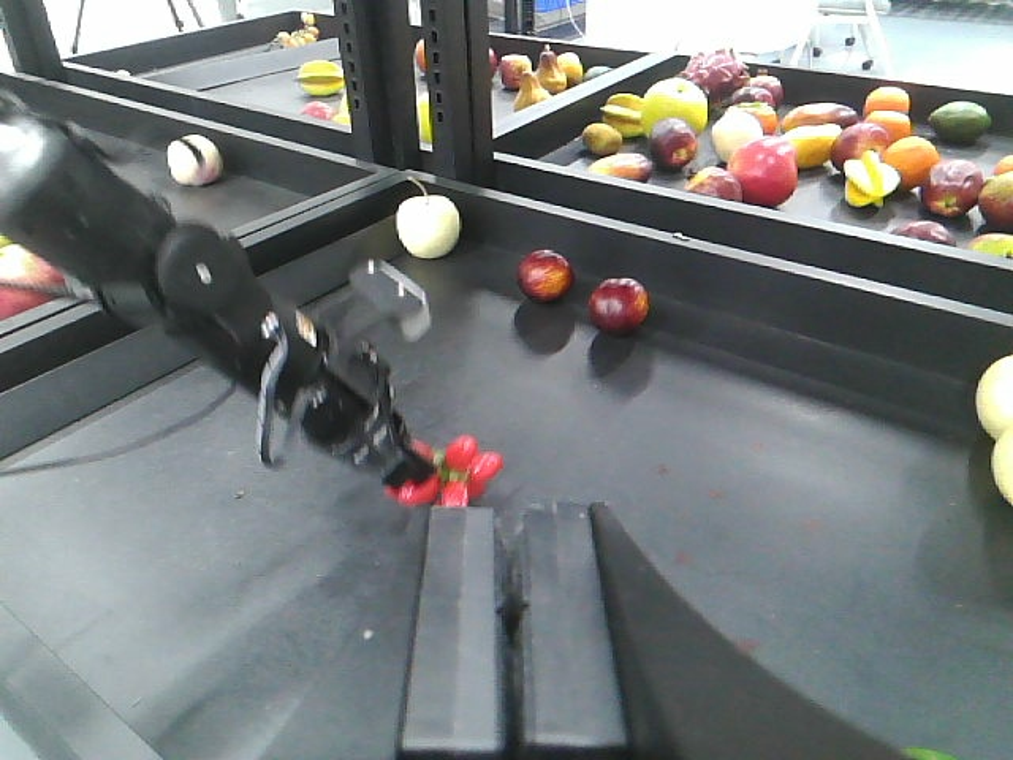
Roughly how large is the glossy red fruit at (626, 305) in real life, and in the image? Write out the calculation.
True span ≈ 6.0 cm
Edge pixels: (589, 305), (648, 305)
Span in pixels = 648 - 589 = 59 px
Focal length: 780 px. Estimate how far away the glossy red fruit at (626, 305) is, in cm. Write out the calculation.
Distance = focal length × true span / span in pixels = 780 × 6.0 / 59 = 79.3 cm
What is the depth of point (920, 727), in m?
0.455
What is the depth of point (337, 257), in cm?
94.4
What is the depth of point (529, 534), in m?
0.107
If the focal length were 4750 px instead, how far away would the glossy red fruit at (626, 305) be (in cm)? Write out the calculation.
Distance = focal length × true span / span in pixels = 4750 × 6.0 / 59 = 483.1 cm
